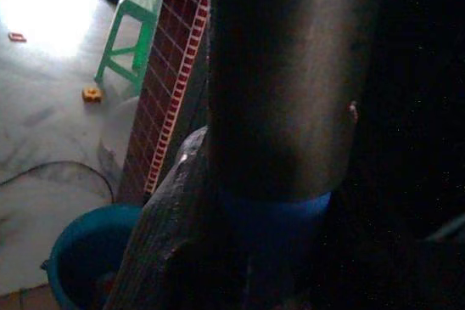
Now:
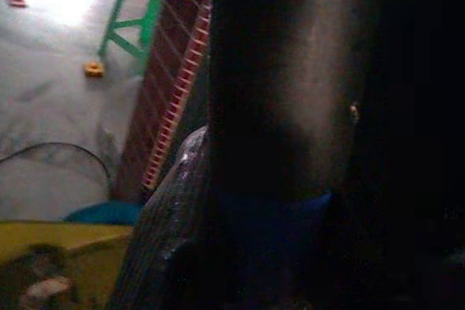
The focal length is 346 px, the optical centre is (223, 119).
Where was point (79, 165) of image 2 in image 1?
[82, 181]
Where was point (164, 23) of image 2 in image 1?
[158, 43]
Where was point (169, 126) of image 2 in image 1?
[168, 132]
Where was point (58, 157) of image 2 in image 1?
[62, 174]
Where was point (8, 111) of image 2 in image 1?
[14, 135]
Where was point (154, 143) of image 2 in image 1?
[154, 151]
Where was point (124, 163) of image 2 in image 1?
[125, 176]
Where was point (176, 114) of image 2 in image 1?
[173, 121]
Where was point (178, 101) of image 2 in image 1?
[175, 109]
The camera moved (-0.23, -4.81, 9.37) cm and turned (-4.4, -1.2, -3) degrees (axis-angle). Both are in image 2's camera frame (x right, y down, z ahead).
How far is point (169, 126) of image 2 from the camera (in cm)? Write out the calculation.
Same point in image 1: (168, 132)
Lens distortion: small
Corrected for the turn = (168, 132) rotated by (4.4, 1.2, 3) degrees = (175, 103)
Shift in y = 103 - 126 = -23 px
Pixels from centre = 103 - 119 = -16 px
Depth = (focal length · move down - pixels from centre · move ahead) / shift = (346 · (-4.81) - (-16) · 9.37) / (-23) = (-1664.26 - (-149.92)) / (-23) = -1514.34 / (-23) = 65.8 cm
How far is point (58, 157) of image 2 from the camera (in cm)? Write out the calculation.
Same point in image 1: (62, 174)
Lens distortion: small
Corrected for the turn = (62, 174) rotated by (4.4, 1.2, 3) degrees = (70, 139)
Shift in y = 139 - 157 = -18 px
Pixels from centre = 139 - 119 = 20 px
Depth = (focal length · move down - pixels from centre · move ahead) / shift = (346 · (-4.81) - 20 · 9.37) / (-18) = (-1664.26 - 187.4) / (-18) = -1851.66 / (-18) = 102.9 cm
